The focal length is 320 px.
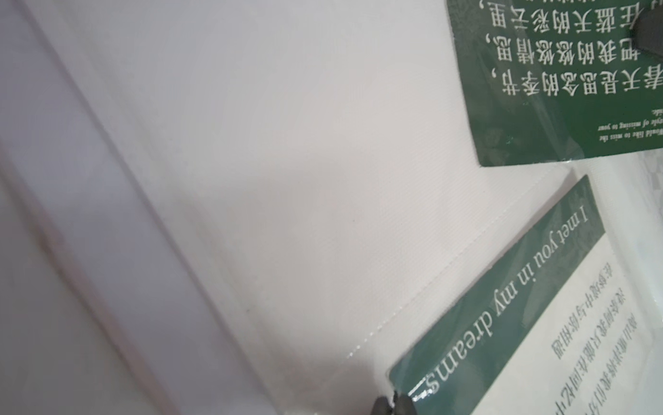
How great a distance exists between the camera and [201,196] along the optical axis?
3.51 inches

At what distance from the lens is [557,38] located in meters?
0.171

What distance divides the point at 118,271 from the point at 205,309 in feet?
0.073

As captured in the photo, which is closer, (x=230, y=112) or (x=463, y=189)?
(x=230, y=112)

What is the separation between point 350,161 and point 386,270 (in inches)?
1.47

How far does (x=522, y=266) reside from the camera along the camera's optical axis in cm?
14.3

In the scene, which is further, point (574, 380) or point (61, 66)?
point (574, 380)

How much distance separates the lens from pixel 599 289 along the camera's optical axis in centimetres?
17.1

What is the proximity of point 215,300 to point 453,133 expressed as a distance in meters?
0.111

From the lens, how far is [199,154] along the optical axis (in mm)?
90

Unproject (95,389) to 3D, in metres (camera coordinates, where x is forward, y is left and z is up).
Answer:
(0.079, 0.055, -0.040)

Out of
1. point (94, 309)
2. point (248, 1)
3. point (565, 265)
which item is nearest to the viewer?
point (94, 309)

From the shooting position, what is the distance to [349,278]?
105 millimetres

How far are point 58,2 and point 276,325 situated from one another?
0.094 m

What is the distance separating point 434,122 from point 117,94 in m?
0.108

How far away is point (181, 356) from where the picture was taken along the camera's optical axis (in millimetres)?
87

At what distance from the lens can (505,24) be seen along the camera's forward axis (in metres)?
0.167

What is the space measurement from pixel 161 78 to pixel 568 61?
0.204 metres

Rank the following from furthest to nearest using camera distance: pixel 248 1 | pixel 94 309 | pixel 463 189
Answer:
pixel 463 189 → pixel 248 1 → pixel 94 309

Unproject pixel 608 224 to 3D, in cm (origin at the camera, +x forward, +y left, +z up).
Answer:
(18.7, -17.3, -1.0)

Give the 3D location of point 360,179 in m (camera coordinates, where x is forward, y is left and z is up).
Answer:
(0.111, -0.010, 0.009)

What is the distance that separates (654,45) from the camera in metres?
0.156
